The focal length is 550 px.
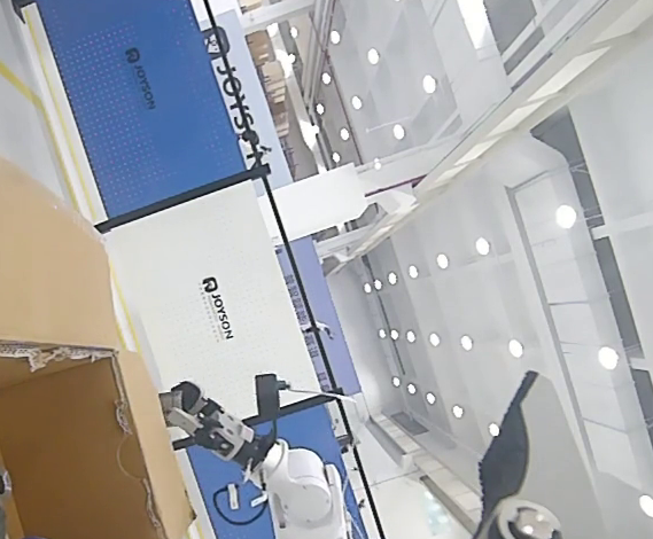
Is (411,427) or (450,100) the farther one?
(411,427)

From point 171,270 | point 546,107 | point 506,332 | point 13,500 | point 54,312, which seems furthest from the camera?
point 506,332

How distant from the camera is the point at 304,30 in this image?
682.3cm

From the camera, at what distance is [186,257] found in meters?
3.213

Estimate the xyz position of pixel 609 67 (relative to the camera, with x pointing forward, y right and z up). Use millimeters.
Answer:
(4905, 2224, 1583)

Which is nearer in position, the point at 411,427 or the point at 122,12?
the point at 122,12

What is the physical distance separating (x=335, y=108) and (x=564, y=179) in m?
2.743

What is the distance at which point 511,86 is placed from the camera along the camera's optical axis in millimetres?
5391

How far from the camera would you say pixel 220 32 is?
325.9 cm

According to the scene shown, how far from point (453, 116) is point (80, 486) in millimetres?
5987

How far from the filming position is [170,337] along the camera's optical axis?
3.198m

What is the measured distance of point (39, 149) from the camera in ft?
9.495

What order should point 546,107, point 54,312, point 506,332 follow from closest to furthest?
point 54,312 → point 546,107 → point 506,332

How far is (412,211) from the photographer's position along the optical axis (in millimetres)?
7200

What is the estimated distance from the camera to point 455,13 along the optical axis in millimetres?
5565

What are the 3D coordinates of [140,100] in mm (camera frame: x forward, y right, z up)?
(3232, -1079, 989)

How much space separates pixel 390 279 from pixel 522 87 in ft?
9.271

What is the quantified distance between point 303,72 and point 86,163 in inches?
164.64

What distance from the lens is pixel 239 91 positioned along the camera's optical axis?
3.257 metres

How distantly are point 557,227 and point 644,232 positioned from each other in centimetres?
92.3

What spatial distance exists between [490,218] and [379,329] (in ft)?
6.098

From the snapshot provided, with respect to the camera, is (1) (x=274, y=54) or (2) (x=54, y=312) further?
(1) (x=274, y=54)

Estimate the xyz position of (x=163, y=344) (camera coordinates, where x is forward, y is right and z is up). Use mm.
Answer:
(3195, -972, -442)
